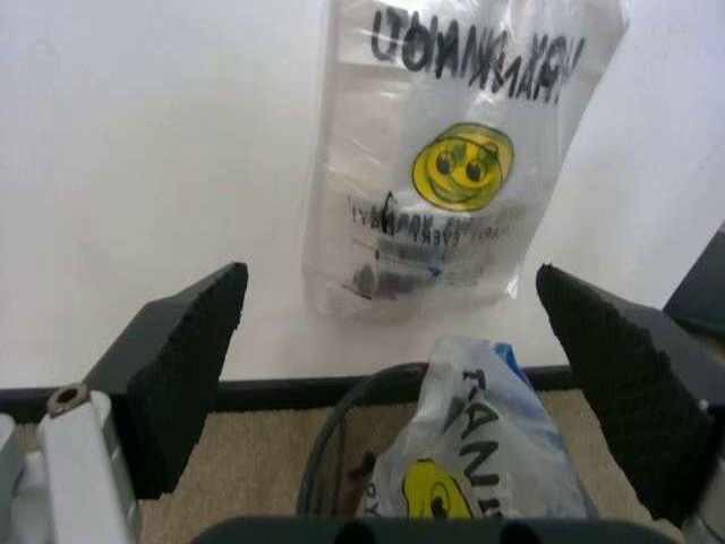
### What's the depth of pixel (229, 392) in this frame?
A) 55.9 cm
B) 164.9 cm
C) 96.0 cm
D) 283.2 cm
A

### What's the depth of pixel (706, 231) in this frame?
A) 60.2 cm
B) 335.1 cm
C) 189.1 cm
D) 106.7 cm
A

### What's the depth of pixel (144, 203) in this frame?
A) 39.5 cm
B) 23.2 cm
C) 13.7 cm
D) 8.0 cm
A

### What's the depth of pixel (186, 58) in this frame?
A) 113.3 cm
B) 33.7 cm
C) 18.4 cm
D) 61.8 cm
B

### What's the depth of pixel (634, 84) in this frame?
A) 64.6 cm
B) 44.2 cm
B

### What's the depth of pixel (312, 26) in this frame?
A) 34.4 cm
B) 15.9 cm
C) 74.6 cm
A

